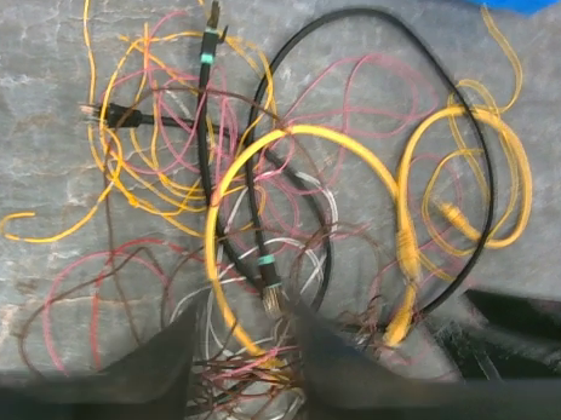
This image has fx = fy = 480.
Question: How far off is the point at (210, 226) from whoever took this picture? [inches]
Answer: 12.4in

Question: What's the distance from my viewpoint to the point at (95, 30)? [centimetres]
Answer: 31.2cm

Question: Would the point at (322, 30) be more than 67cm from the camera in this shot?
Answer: No

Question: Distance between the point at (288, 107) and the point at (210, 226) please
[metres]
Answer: 0.121m

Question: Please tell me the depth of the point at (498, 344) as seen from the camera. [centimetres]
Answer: 28.5cm

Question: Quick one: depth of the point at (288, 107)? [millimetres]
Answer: 375mm

